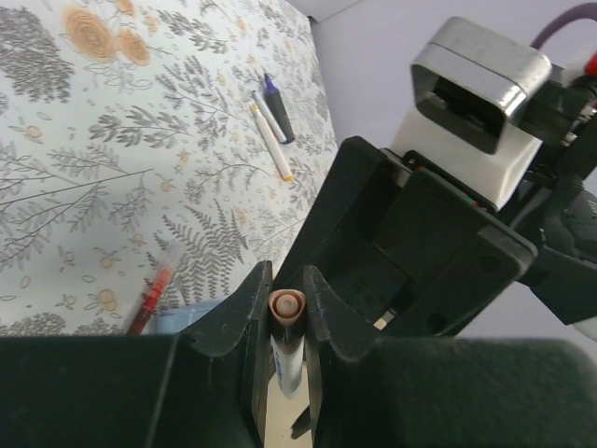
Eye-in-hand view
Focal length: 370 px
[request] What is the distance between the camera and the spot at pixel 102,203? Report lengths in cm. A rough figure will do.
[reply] Depth: 26 centimeters.
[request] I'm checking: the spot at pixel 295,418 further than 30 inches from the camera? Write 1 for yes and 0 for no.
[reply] 0
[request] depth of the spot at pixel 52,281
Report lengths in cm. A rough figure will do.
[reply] Roughly 23 centimeters from the viewpoint.
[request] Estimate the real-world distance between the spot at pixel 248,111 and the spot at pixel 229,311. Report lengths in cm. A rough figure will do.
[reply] Around 41 centimeters, point to point.
